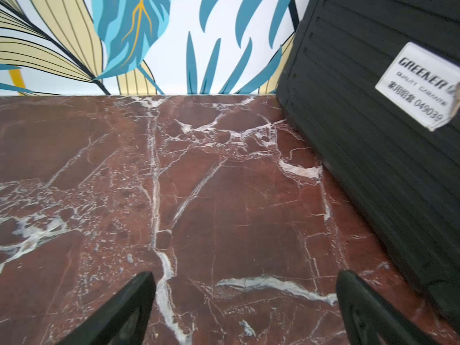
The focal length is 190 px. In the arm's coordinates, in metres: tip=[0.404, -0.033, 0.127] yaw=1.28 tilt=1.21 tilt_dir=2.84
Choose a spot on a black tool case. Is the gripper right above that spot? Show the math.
Black tool case: at (406, 167)
Spot straight below the gripper: (239, 317)
Error right in the image ≈ 0.147 m
Error up in the image ≈ 0.096 m
Image right, in the arm's axes = (cos(yaw), sin(yaw)) = (cos(1.28), sin(1.28)) = (0.287, 0.958)
Image up, in the arm's axes = (-sin(yaw), cos(yaw)) = (-0.958, 0.287)
Move = error right × image right + error up × image up = 0.147 × (0.287, 0.958) + 0.096 × (-0.958, 0.287) = (-0.050, 0.168) m
Goal = tip + move = (0.404, -0.033) + (-0.050, 0.168) = (0.354, 0.135) m
Distance to move = √((-0.050)² + 0.168²) = 0.175 m
Lined up (within 0.02 m)? 0.175 ≥ 0.02, so no
